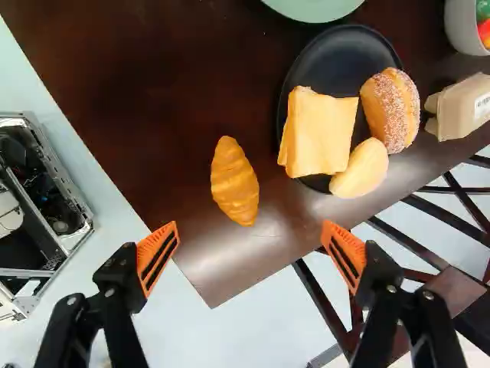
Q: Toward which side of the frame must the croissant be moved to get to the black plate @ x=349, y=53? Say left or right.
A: right
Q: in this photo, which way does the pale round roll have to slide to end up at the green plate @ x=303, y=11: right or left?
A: left
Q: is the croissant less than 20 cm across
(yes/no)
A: Yes.
